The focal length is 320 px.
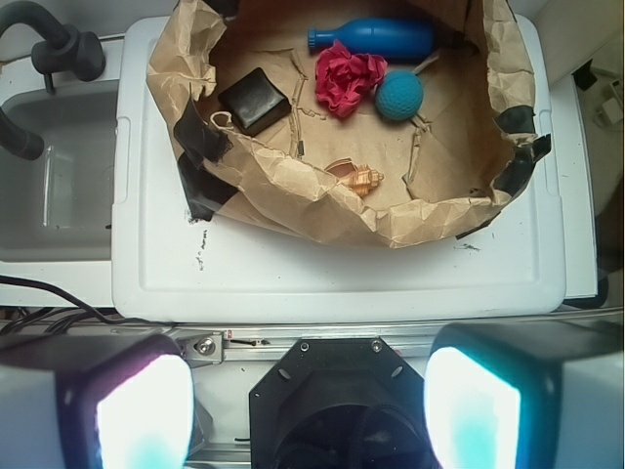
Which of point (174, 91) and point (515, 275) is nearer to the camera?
point (174, 91)

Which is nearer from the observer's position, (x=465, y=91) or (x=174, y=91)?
(x=174, y=91)

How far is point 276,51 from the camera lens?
0.290 meters

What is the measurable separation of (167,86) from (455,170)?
0.240m

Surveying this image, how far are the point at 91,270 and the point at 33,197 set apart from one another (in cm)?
9.8

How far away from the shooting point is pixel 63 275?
287 millimetres

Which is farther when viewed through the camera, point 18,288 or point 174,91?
point 18,288

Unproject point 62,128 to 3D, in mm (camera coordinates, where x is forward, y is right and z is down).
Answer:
(301, -232, -109)

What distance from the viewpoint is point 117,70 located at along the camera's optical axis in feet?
0.986

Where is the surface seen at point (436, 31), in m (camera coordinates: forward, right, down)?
(0.272, 0.123, -0.184)

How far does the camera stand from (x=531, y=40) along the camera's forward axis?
286 millimetres

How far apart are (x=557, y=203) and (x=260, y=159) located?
0.279 m

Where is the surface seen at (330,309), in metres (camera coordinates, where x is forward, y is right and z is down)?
(0.275, 0.029, 0.060)

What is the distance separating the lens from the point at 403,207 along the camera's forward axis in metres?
0.189

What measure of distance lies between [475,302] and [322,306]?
0.132 m

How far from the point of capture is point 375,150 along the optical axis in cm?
28.8

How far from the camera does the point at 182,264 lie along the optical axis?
11.09 inches

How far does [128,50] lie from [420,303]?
36.0cm

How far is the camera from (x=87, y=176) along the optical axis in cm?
29.6

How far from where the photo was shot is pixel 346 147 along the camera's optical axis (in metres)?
0.288

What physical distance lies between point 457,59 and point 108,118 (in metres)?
0.332
